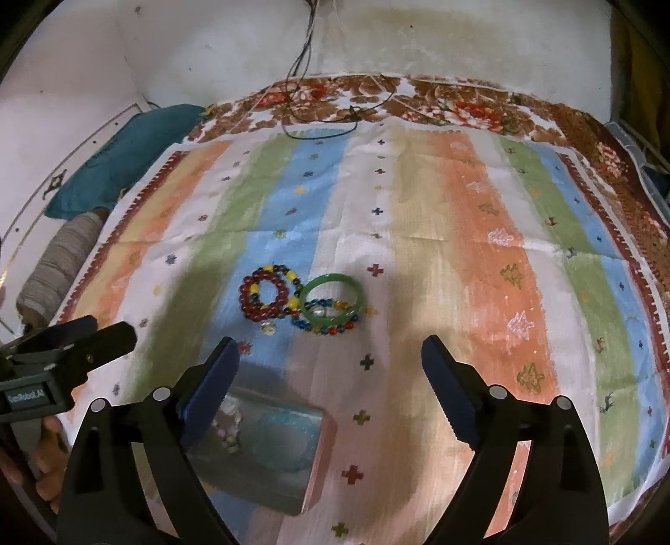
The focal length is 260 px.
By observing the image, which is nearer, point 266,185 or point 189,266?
point 189,266

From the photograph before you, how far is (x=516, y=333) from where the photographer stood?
23.9cm

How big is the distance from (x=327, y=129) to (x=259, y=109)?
0.340 metres

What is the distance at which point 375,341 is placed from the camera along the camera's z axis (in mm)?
258

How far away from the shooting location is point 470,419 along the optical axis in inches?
2.53

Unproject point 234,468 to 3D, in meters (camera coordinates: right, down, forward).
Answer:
(-0.099, 0.193, 0.188)

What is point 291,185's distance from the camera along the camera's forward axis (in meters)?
0.452

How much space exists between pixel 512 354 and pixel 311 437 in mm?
229

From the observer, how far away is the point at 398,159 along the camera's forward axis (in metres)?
0.462

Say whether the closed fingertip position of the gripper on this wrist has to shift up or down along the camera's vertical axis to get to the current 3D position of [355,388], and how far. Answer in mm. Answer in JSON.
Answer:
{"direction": "down", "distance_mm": 75}

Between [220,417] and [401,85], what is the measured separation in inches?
35.65

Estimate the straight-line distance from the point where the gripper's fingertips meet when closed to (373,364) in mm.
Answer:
133

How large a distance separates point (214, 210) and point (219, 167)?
181 millimetres

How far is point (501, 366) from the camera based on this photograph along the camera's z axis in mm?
221

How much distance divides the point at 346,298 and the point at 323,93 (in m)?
0.770

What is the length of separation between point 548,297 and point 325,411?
31.1cm

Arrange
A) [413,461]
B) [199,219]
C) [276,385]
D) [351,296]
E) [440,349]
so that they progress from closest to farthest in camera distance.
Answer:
[440,349] → [413,461] → [276,385] → [351,296] → [199,219]

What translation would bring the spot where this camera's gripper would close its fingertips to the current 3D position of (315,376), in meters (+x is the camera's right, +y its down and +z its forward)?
(-0.020, 0.068, 0.118)

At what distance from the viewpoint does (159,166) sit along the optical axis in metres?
0.642

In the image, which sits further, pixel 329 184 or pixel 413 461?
pixel 329 184

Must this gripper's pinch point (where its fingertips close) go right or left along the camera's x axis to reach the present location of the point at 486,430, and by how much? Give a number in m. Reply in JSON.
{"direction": "right", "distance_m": 0.044}

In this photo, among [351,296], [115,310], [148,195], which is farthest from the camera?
[148,195]

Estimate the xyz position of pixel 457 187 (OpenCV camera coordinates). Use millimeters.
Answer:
(216, -151, 396)

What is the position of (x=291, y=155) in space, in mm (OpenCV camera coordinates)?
(-95, -262, 523)

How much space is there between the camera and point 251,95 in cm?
77.6

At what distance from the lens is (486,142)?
1.600ft

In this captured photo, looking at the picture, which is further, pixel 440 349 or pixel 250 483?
pixel 250 483
